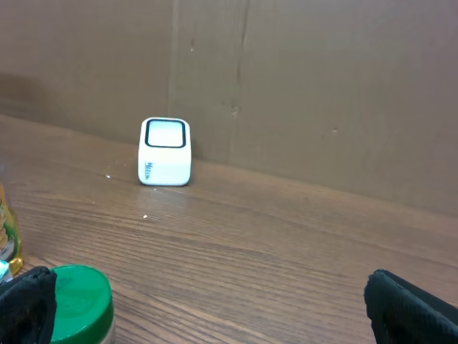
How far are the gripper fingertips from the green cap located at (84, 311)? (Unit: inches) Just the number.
6.0
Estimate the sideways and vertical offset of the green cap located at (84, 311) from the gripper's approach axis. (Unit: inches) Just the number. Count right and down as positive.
[-3.5, 3.9]
